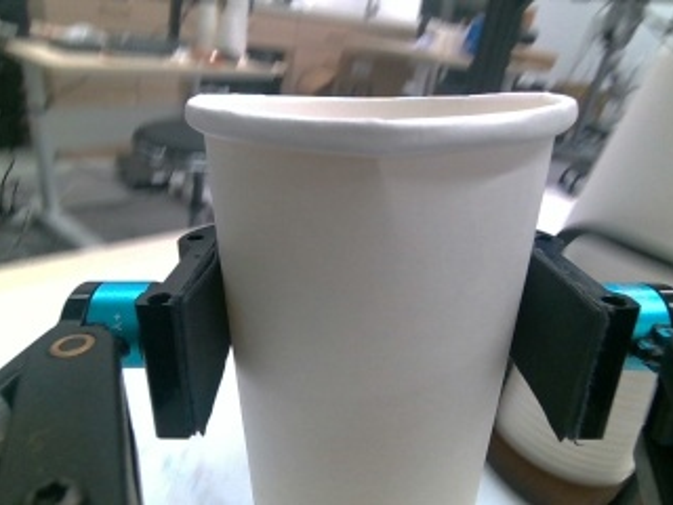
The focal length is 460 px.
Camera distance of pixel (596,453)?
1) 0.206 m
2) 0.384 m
1) 0.206 m
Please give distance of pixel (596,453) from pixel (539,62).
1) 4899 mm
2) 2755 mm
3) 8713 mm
2) 2755 mm
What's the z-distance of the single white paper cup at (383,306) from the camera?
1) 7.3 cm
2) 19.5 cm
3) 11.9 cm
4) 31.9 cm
1) 7.3 cm
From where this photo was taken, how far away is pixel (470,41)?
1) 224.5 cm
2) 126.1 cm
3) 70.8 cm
1) 224.5 cm
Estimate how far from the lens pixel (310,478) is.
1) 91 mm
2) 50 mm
1) 91 mm
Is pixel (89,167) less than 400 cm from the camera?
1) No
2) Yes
2) Yes
